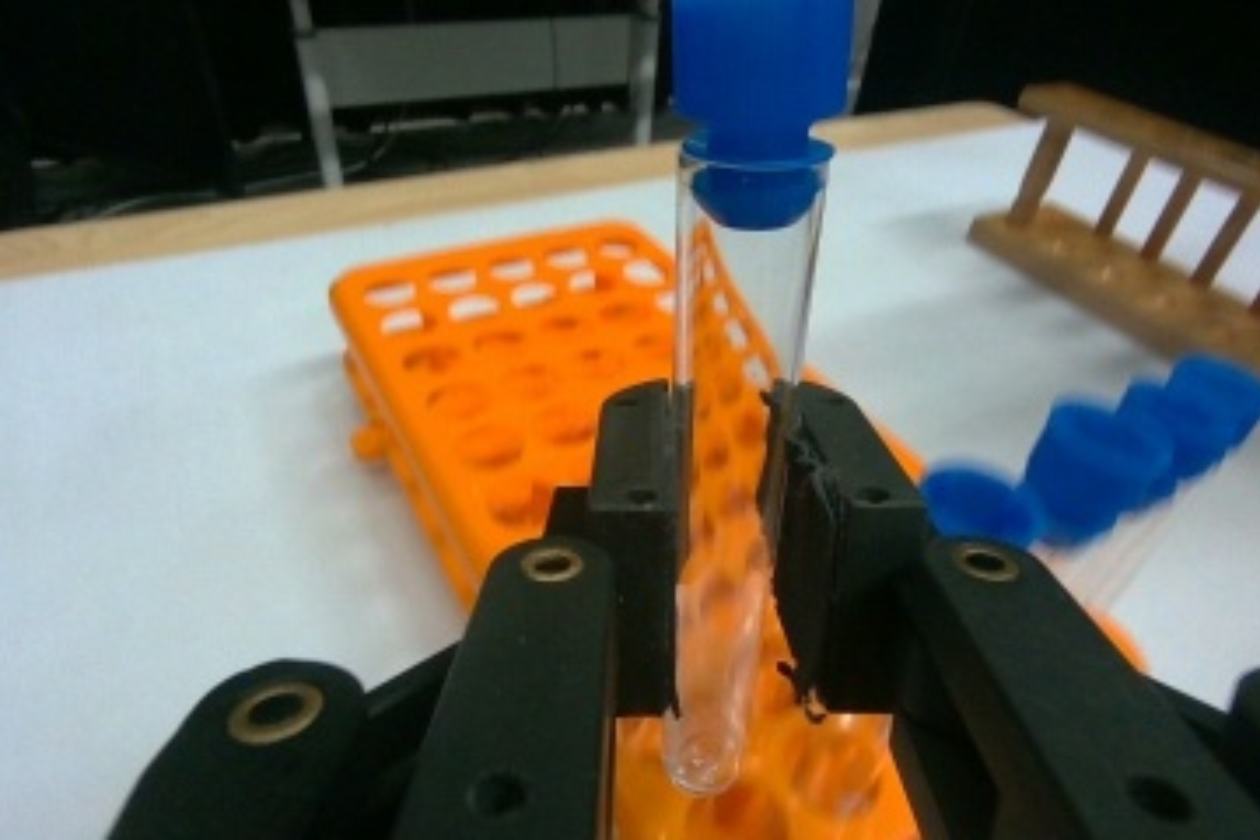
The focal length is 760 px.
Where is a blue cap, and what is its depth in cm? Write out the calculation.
Pixel: (1100, 453)
Endpoints: (1060, 539), (1121, 417)
Size in pixels = sqrt((1121 - 1060)^2 + (539 - 417)^2) = 136 px
True size: about 1.9 cm
Distance from the camera = focal length * true size / size in pixels = 760 * 1.9 / 136 = 10.6 cm
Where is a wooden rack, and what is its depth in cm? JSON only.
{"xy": [1153, 299], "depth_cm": 37.6}
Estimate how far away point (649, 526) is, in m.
0.08
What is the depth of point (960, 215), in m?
0.47
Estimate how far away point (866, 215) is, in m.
0.46
